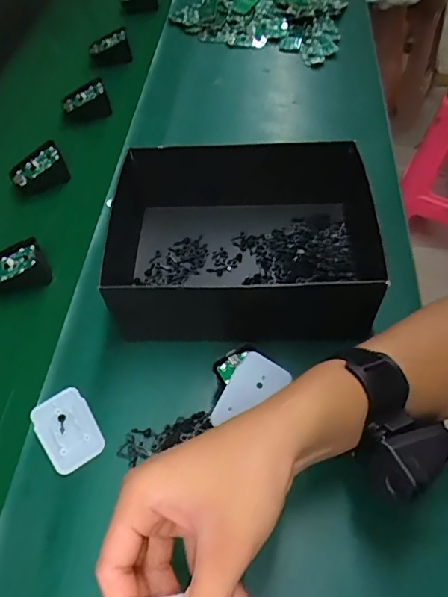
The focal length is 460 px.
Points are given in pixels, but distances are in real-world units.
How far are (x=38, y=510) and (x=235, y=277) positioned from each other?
26.8cm

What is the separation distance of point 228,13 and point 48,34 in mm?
799

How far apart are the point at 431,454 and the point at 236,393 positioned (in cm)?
14.5

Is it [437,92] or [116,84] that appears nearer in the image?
[116,84]

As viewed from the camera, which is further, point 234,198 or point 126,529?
point 234,198

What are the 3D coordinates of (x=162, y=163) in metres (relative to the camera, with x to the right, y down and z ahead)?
(-0.066, -0.145, 0.498)

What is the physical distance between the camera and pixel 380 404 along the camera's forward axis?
0.294m

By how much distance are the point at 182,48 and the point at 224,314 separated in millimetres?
599

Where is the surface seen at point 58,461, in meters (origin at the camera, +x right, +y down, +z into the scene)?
(-0.133, 0.131, 0.373)

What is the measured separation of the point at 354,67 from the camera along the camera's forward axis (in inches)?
29.01

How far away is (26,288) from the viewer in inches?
18.92

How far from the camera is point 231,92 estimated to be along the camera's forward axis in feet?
2.382

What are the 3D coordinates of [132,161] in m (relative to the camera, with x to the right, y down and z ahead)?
(-0.096, -0.145, 0.489)

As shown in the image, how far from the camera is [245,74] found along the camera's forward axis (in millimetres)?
726

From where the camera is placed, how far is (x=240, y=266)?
1.592 feet

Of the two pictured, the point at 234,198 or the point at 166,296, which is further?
the point at 234,198

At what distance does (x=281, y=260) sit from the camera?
1.574 ft

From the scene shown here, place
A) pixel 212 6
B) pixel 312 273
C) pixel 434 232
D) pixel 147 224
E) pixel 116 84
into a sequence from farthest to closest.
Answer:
pixel 434 232 → pixel 212 6 → pixel 116 84 → pixel 147 224 → pixel 312 273

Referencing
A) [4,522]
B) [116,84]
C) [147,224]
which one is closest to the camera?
[4,522]

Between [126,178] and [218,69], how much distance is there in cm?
35.1

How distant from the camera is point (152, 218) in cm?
52.9

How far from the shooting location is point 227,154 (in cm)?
48.4

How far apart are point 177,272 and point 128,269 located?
5.0 centimetres
